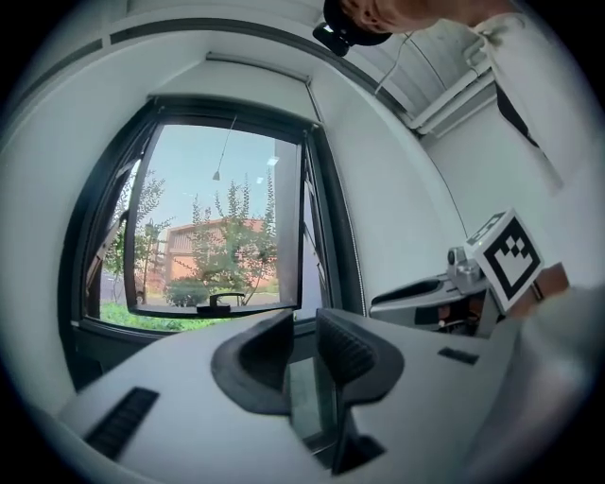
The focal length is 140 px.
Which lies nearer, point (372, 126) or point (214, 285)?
point (372, 126)

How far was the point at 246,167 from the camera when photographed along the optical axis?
523 millimetres

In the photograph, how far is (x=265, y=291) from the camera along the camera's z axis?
51.6 centimetres

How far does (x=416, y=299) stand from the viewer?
119 millimetres

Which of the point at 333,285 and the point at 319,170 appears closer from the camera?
the point at 333,285

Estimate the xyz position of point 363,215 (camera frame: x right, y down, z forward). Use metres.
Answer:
(0.172, -0.073, 0.385)

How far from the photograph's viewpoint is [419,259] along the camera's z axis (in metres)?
0.243

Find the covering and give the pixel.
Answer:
(254, 62)

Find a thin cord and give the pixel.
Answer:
(223,152)

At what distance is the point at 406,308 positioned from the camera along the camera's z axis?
11.8cm

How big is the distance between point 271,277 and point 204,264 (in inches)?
9.81

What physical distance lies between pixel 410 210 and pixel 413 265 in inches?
4.62

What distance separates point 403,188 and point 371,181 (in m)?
0.101

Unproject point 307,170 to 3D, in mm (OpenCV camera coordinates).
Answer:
(18, -288, 550)

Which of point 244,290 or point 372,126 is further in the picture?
point 244,290

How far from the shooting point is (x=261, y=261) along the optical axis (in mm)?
523

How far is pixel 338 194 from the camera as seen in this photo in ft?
1.452

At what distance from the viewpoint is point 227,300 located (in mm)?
452

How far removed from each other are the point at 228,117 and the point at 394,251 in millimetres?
727
